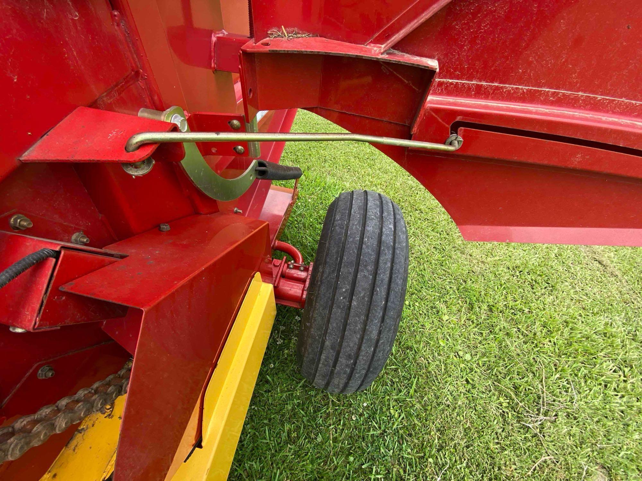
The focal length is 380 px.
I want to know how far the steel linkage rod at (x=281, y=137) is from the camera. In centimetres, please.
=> It's roughly 76.8 centimetres from the lens.
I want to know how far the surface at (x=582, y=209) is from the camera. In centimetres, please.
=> It's roughly 100.6 centimetres from the lens.
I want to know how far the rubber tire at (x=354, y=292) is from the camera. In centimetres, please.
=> It's roughly 112.6 centimetres from the lens.
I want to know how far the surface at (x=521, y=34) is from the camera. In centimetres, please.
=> It's roughly 77.9 centimetres from the lens.
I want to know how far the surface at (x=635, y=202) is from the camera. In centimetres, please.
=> It's roughly 97.9 centimetres from the lens.
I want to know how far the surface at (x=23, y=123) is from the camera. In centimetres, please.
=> It's roughly 64.9 centimetres from the lens.
